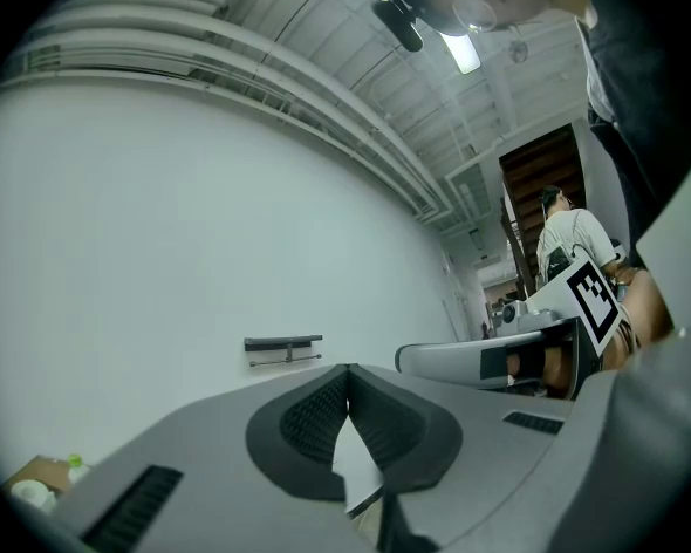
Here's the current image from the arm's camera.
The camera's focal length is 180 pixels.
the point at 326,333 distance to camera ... 807 millimetres
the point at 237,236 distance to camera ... 664 millimetres
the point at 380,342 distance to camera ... 1031 millimetres
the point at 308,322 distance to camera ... 765 millimetres
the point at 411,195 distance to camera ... 2167 millimetres
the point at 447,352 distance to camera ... 109 millimetres
